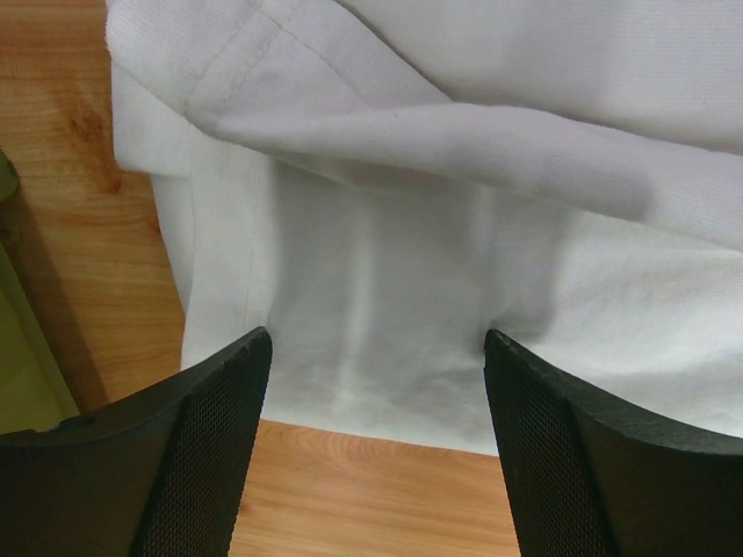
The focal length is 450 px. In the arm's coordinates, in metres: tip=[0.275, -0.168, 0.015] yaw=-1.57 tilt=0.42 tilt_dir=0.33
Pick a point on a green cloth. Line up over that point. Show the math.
Green cloth: pixel (35, 393)
Going straight down, the gripper lands at: (376, 342)
Offset right in the image ≈ -0.106 m
Offset up in the image ≈ -0.012 m
Image right, in the arm's axes = (cos(yaw), sin(yaw)) = (cos(-1.57), sin(-1.57)) = (0.001, -1.000)
Image up, in the arm's axes = (-sin(yaw), cos(yaw)) = (1.000, 0.001)
Move = offset right × image right + offset up × image up = -0.106 × (0.001, -1.000) + (-0.012) × (1.000, 0.001) = (-0.012, 0.106) m
New position = tip + move = (0.275, -0.168) + (-0.012, 0.106) = (0.263, -0.062) m
Distance to move = √((-0.012)² + 0.106²) = 0.107 m
Lined up before the move (within 0.02 m)? 0.107 ≥ 0.02, so no
